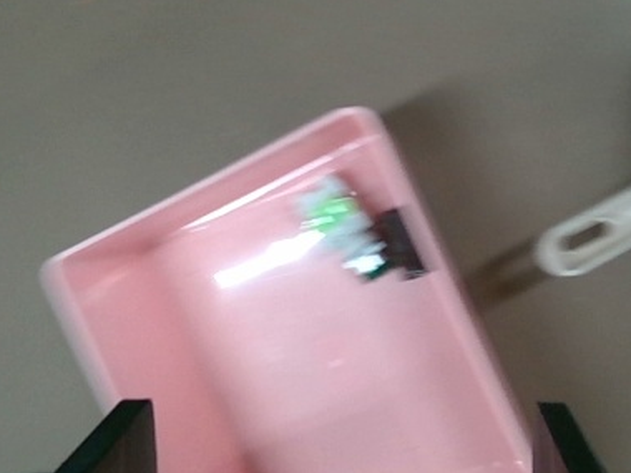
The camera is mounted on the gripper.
How far is the bin located at (x=349, y=407) from the end effector fingertips?

34.8 centimeters

What's the distance from the claw tips to the e-waste located at (x=356, y=229)?

29.4 centimeters

